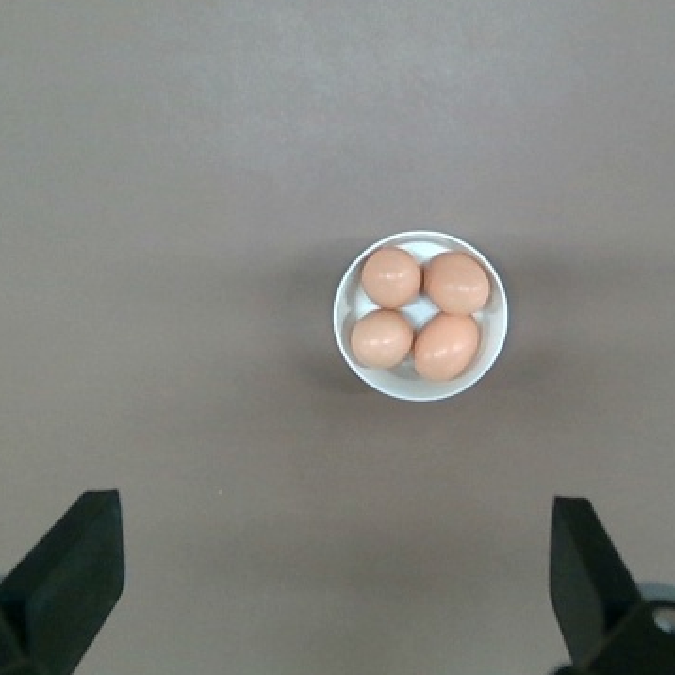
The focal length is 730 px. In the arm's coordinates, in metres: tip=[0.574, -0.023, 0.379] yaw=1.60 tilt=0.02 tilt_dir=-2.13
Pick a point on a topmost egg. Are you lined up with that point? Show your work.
Topmost egg: pixel (389, 272)
Spot straight below the gripper: (378, 283)
Gap right in the picture ≈ 0.007 m
Gap up in the picture ≈ 0.007 m
Picture right, in the arm's axes = (cos(yaw), sin(yaw)) = (cos(1.60), sin(1.60)) = (-0.029, 1.000)
Picture up, in the arm's axes = (-sin(yaw), cos(yaw)) = (-1.000, -0.029)
Move = gap right * picture right + gap up * picture up = 0.007 * (-0.029, 1.000) + 0.007 * (-1.000, -0.029) = (-0.007, 0.007) m
New position = tip + move = (0.574, -0.023) + (-0.007, 0.007) = (0.567, -0.016) m
Length of the move = sqrt((-0.007)^2 + 0.007^2) = 0.010 m
Lined up (within 0.02 m)? 0.010 < 0.02, so yes
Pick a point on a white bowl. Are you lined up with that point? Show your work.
White bowl: pixel (400, 383)
Spot straight below the gripper: (378, 283)
Gap right in the picture ≈ 0.014 m
Gap up in the picture ≈ -0.076 m
Picture right, in the arm's axes = (cos(yaw), sin(yaw)) = (cos(1.60), sin(1.60)) = (-0.029, 1.000)
Picture up, in the arm's axes = (-sin(yaw), cos(yaw)) = (-1.000, -0.029)
Move = gap right * picture right + gap up * picture up = 0.014 * (-0.029, 1.000) + (-0.076) * (-1.000, -0.029) = (0.076, 0.016) m
New position = tip + move = (0.574, -0.023) + (0.076, 0.016) = (0.650, -0.007) m
Length of the move = sqrt(0.076^2 + 0.016^2) = 0.078 m
Lined up (within 0.02 m)? 0.078 >= 0.02, so no
